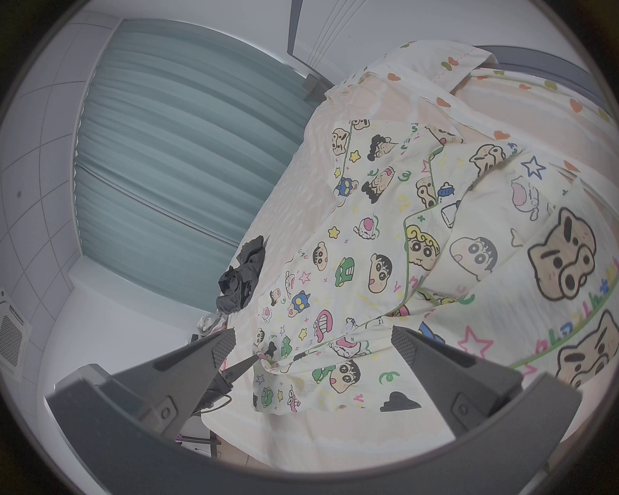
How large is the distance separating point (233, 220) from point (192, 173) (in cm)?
60.8

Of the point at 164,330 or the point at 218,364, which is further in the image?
the point at 164,330

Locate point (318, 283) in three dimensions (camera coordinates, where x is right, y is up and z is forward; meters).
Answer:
(0.017, -0.067, 0.308)

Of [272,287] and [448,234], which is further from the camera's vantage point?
[272,287]

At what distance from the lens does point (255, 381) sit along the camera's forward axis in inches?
12.30

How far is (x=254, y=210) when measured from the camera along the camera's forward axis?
1.587m

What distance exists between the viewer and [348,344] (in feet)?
0.590

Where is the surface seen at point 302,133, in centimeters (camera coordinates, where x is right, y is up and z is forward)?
(-5.8, 98.6, 127.6)

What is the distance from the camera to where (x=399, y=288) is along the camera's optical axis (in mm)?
166

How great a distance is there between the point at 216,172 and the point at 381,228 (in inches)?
61.72

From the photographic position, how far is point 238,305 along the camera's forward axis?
684mm

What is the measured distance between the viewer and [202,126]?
3.428ft

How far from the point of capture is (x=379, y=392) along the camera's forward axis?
0.128 m

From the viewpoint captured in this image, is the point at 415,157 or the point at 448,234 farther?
the point at 415,157

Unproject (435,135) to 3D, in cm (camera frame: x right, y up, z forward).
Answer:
(15.6, 14.0, 15.2)

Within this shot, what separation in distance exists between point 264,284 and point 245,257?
9.66 inches

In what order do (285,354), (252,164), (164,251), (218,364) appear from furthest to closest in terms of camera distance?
(164,251) → (252,164) → (285,354) → (218,364)

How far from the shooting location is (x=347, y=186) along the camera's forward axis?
0.302 meters

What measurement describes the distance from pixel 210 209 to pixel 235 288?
44.49 inches

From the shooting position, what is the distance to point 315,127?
19.72 inches

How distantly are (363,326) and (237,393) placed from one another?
0.523m

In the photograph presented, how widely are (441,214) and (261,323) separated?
0.448 m

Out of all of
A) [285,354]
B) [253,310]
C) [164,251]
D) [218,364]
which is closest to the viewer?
[218,364]
